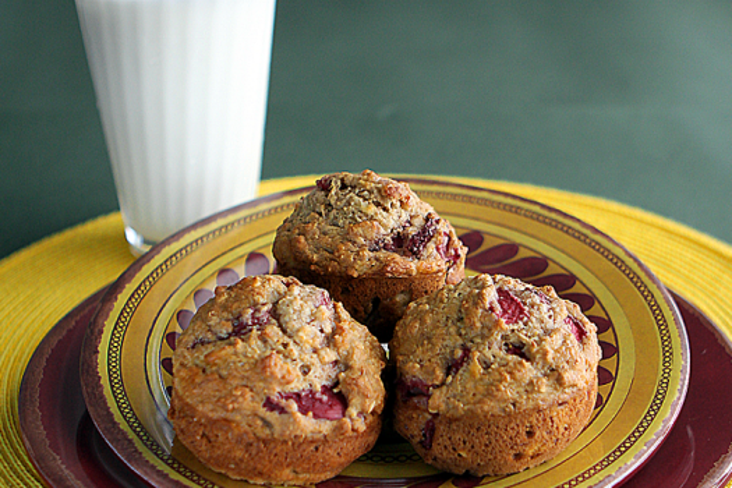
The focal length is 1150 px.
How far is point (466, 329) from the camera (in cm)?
40.6
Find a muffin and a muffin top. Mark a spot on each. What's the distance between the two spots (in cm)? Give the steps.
Muffin: pixel (492, 375), depth ≈ 39.4 cm
Muffin top: pixel (279, 361), depth ≈ 39.0 cm
Gap in the image plane ≈ 7.3 cm
Depth gap = 39.4 - 39.0 = 0.4 cm
Straight-line distance = √(gap in the image plane² + depth gap²) = √(7.3² + 0.4²) = 7.3 cm
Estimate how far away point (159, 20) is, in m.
0.526
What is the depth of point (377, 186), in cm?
45.9
